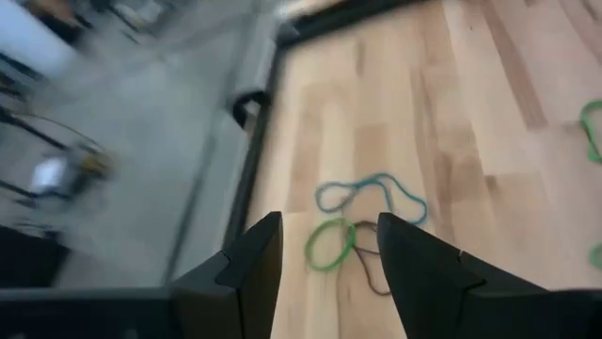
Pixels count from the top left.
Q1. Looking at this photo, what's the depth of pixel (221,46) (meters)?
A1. approx. 2.925 m

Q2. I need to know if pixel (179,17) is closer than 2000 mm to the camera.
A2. no

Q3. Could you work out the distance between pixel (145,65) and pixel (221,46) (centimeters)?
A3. approx. 122.9 cm

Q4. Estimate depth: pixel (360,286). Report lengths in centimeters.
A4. approx. 28.9 cm

